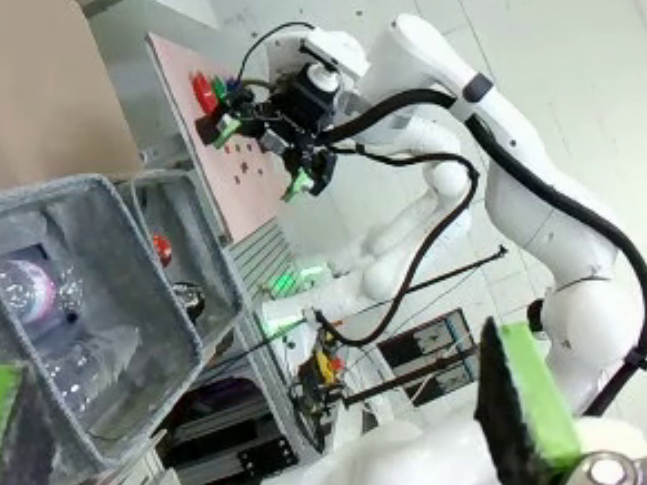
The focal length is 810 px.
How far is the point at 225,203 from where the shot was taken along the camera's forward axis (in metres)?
2.264

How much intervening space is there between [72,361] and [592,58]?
3353 millimetres

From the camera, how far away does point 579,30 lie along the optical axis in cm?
357.5

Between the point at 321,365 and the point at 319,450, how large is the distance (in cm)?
29.3

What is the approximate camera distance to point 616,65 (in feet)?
11.730

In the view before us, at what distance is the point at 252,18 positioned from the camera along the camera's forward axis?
12.050 ft

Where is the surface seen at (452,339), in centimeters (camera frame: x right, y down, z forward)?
(54.0, 40.6, 333.0)

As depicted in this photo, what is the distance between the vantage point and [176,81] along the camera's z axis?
7.128ft

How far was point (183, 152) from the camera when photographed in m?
2.198

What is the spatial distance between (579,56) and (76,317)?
3.289 m

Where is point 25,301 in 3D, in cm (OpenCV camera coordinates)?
(-27.0, 5.8, 70.2)

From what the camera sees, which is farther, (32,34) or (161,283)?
(32,34)

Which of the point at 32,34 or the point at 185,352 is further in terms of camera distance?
the point at 32,34

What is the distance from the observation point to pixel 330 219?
12.525ft

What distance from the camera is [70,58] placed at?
1040 millimetres

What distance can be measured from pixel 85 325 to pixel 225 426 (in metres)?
1.597

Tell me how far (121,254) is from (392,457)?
16.73 inches

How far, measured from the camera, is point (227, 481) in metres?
2.299

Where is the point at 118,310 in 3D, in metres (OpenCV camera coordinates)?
(-0.211, 0.073, 0.820)

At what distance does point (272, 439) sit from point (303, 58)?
160.2 cm
